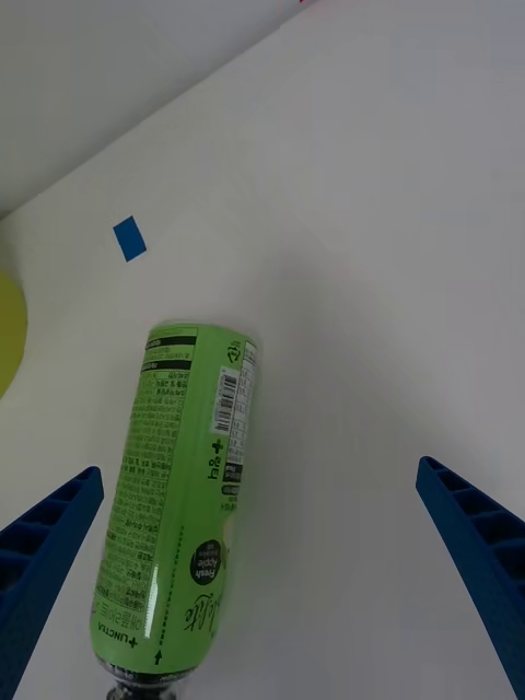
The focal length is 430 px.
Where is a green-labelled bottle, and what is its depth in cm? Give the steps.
Location: (181, 498)
Endpoints: (112, 503), (232, 525)
Span in pixels = √((232 - 112)² + (525 - 503)²) = 122 px
True span ≈ 6.0 cm
Depth = focal length · true span / span in pixels = 430 · 6.0 / 122 = 21.1 cm
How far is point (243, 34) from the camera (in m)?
0.35
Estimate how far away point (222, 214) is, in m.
0.31
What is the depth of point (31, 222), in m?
0.37
